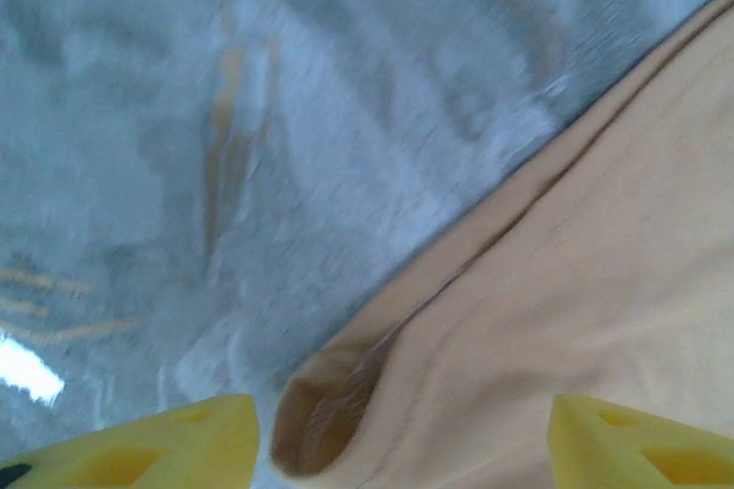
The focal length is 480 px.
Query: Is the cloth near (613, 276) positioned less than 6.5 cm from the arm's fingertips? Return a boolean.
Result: False
